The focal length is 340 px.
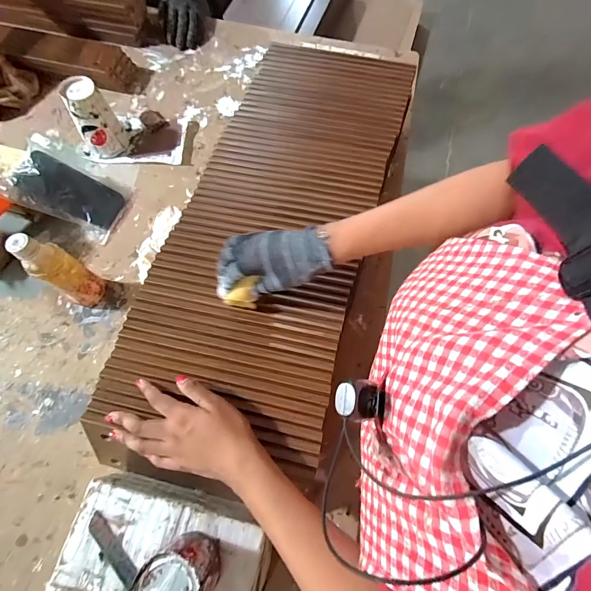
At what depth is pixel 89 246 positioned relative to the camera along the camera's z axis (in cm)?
64.6

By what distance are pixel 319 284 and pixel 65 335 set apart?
1.469 ft

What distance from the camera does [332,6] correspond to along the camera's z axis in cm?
224.0

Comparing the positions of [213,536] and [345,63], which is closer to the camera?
[213,536]

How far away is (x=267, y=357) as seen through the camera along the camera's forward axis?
0.448 m

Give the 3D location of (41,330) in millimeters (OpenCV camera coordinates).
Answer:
(-439, 60, 582)

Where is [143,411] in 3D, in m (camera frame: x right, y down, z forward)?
(-0.192, 0.147, 0.424)

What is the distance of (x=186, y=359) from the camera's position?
449mm

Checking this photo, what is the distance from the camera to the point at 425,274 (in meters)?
0.256

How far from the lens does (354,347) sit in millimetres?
572

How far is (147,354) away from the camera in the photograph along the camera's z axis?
0.453 metres

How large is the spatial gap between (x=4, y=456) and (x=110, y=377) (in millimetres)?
236

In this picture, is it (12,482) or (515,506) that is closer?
(515,506)

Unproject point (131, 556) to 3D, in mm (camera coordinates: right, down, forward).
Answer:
(-183, 291, 374)

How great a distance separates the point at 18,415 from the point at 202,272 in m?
0.368

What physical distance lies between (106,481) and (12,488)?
199mm

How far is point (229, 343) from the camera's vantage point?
0.456 m

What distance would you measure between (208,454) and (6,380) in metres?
0.421

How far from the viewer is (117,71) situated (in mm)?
770

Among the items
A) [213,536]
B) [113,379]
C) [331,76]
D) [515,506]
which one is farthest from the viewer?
[331,76]

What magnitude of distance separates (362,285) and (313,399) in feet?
0.796

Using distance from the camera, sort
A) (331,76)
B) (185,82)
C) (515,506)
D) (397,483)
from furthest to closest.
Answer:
(185,82)
(331,76)
(397,483)
(515,506)

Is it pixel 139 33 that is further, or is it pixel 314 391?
pixel 139 33
